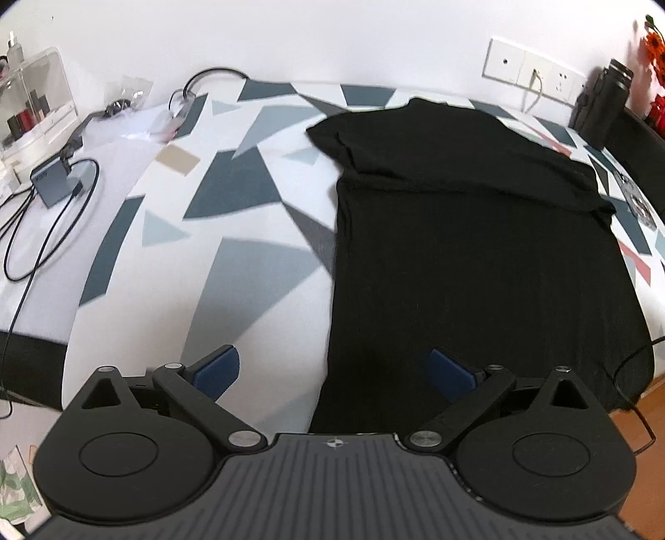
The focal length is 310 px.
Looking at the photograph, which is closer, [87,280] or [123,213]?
[87,280]

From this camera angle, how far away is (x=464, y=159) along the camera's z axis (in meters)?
0.351

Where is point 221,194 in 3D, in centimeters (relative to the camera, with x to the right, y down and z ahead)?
(-12.4, -9.0, 31.7)

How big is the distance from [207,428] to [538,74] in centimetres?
77.3

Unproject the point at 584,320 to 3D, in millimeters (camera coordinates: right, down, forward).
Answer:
(250, 45, 234)

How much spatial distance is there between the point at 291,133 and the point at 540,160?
369 millimetres

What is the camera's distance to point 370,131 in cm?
37.5

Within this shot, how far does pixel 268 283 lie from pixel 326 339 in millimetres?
68

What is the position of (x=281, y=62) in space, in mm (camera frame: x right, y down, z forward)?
(-98, -396, 474)

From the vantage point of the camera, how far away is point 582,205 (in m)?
0.329

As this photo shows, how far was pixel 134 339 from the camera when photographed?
21.1cm

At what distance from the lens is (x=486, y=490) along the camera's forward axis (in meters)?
0.042

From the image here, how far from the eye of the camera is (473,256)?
0.879 ft

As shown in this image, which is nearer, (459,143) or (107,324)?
(107,324)

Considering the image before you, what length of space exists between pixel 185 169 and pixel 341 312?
0.276m

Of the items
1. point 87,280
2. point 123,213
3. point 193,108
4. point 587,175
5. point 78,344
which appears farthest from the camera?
point 193,108

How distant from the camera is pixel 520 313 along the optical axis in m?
0.237

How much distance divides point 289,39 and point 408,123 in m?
0.281

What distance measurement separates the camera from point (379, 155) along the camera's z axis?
1.079 ft

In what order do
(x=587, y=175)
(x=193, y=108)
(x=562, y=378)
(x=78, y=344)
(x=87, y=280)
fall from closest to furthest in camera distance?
(x=562, y=378)
(x=78, y=344)
(x=87, y=280)
(x=587, y=175)
(x=193, y=108)

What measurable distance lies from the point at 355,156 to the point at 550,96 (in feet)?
1.911

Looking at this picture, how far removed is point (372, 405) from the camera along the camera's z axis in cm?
19.1
